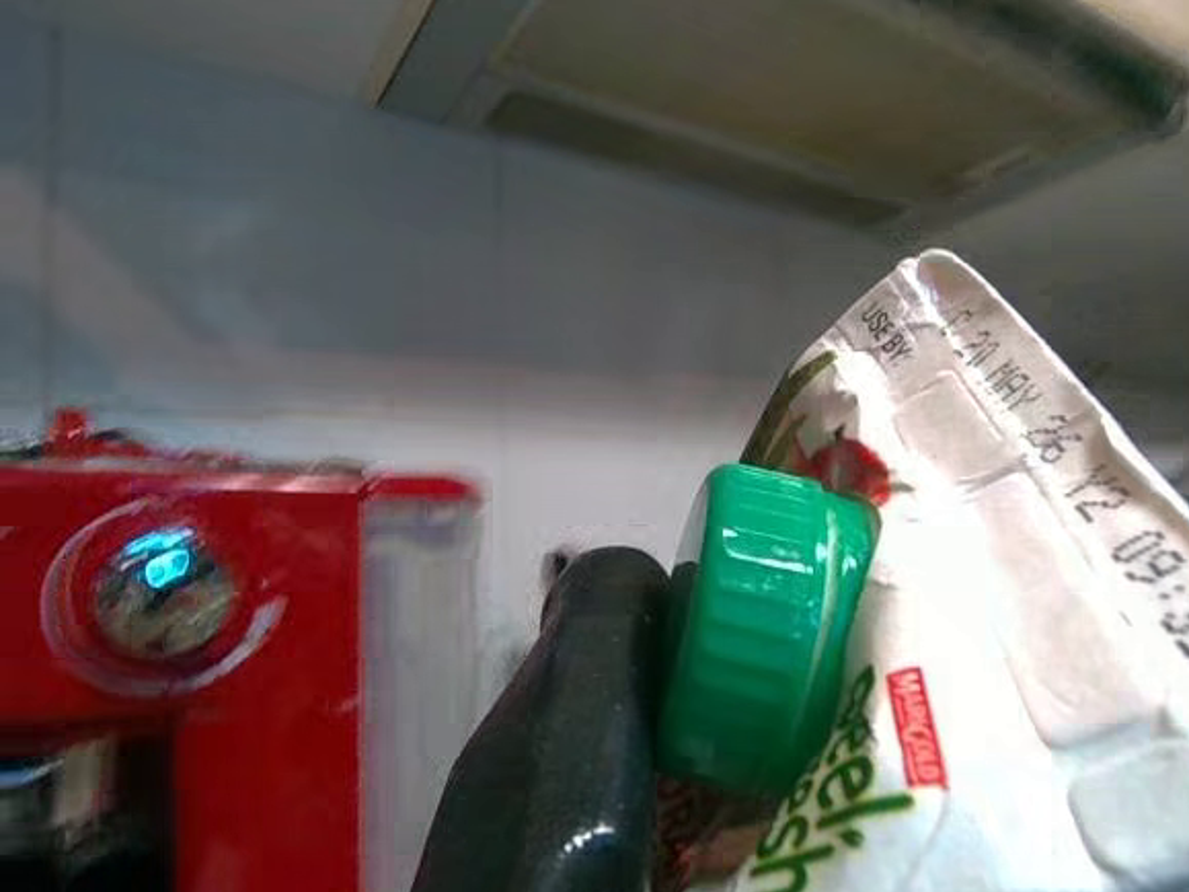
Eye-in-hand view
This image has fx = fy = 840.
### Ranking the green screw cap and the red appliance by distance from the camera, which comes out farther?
red appliance

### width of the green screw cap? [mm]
14

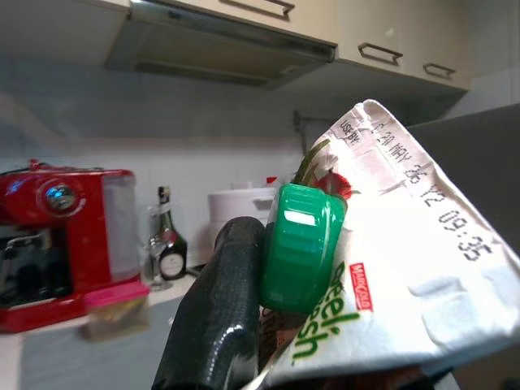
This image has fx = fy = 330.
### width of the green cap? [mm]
14

